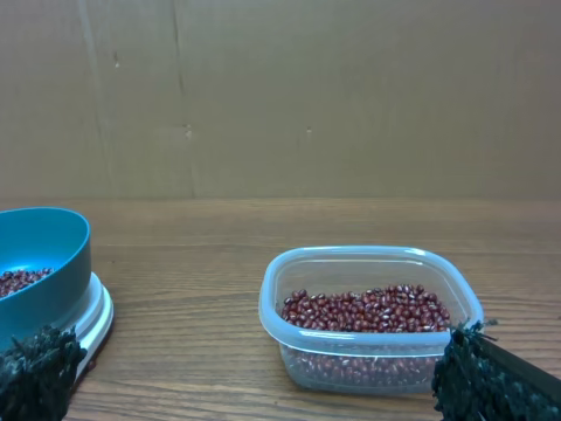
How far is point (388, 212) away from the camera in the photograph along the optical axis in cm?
58.2

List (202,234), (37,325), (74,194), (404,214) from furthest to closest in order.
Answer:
(74,194), (404,214), (202,234), (37,325)

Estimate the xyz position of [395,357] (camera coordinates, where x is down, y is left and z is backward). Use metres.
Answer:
(0.096, -0.075, -0.251)

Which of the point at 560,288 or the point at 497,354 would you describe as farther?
the point at 560,288

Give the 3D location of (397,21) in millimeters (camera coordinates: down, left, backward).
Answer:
(-262, -162, -529)

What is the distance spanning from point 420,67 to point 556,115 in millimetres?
217

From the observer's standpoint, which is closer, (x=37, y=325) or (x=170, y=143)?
(x=37, y=325)

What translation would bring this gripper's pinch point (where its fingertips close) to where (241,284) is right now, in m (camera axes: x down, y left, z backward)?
(0.049, 0.040, -0.329)

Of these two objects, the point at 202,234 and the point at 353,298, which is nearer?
the point at 353,298

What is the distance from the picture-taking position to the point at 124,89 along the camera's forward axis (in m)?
0.582

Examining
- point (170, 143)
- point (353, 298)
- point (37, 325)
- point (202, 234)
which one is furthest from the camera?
point (170, 143)

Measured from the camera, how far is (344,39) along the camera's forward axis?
1.775ft

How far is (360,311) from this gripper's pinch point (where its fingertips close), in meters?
0.250

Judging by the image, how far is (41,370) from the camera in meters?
0.077

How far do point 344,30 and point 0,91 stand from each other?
21.68 inches

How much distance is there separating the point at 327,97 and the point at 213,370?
1.376ft

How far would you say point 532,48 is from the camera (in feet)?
1.760

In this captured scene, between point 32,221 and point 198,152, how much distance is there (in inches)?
11.61

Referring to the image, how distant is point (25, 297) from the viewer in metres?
0.253

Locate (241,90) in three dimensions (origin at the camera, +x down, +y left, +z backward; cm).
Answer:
(-18.3, 6.0, -57.6)

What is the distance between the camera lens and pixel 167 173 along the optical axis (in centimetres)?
63.6

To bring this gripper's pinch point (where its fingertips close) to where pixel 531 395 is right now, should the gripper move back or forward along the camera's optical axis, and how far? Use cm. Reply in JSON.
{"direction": "back", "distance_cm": 2.7}

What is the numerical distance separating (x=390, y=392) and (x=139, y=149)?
0.518 metres

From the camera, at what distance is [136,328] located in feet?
1.193

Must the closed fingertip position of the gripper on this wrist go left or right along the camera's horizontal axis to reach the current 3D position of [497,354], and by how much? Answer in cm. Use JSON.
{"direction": "right", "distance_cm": 4.9}

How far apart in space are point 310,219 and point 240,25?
29.8 centimetres

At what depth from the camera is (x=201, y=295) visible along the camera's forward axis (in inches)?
16.05
